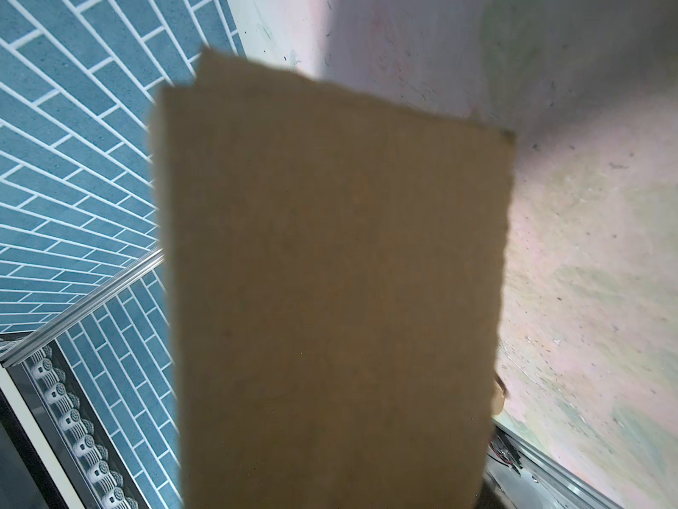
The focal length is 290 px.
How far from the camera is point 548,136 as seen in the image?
0.12 m

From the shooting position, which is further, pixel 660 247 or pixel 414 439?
pixel 660 247

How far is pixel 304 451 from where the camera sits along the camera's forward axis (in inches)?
2.79

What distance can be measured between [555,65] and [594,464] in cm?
31.8

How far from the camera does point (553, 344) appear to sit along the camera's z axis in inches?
7.90

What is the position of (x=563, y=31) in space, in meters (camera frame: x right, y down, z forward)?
(0.077, -0.071, 0.098)

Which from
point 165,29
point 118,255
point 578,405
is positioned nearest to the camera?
point 578,405

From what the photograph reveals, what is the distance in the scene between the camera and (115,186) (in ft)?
1.97

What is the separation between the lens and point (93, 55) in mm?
407

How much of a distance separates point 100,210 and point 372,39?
0.69 metres

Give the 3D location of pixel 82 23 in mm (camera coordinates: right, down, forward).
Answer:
(-314, -264, 376)

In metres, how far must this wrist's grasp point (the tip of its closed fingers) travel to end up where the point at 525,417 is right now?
0.35

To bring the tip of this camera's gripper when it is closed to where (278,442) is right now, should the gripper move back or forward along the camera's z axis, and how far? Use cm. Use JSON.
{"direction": "back", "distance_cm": 2.3}

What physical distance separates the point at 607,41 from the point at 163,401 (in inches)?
41.55

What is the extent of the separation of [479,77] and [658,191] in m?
0.08

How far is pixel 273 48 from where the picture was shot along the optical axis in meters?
0.36

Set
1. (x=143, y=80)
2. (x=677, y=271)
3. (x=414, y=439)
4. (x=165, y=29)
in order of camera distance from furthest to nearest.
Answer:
(x=143, y=80) → (x=165, y=29) → (x=677, y=271) → (x=414, y=439)

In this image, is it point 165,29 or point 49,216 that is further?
point 49,216

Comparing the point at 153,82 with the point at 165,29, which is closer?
the point at 165,29

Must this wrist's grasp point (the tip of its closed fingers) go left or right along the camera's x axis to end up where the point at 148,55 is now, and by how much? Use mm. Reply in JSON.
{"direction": "left", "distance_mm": 285}

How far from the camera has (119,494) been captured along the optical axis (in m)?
0.79

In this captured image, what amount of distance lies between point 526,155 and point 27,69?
55.7 centimetres

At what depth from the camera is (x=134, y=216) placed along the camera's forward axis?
0.71 m

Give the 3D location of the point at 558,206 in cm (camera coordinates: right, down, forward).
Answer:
(10.6, -2.1, 13.6)

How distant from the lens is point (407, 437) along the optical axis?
77 millimetres

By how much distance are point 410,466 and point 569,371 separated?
194mm

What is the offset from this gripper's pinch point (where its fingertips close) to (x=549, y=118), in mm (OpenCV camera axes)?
(85, -107, 26)
